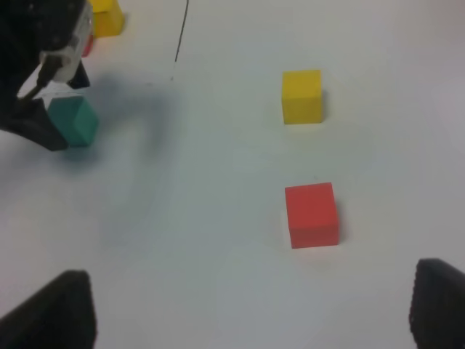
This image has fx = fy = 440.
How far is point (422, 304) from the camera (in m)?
0.113
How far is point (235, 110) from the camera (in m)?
0.508
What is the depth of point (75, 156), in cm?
49.9
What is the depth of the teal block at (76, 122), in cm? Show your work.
Real size ~ 6.0 cm
Endpoints: (59, 98), (91, 142)
Size in the image = sqrt((91 - 59)**2 + (142 - 98)**2) = 54 px
Depth = focal length * real size / size in the image = 440 * 6.0 / 54 = 48.9 cm
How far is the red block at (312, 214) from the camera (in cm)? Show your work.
Real size ~ 5.2 cm
Endpoints: (309, 185), (316, 245)
Size in the image = sqrt((316 - 309)**2 + (245 - 185)**2) = 60 px
Depth = focal length * real size / size in the image = 440 * 5.2 / 60 = 38.1 cm
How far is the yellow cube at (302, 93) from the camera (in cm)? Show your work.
Real size ~ 5.4 cm
Endpoints: (302, 70), (302, 123)
Size in the image = 123 - 70 = 53 px
Depth = focal length * real size / size in the image = 440 * 5.4 / 53 = 44.8 cm
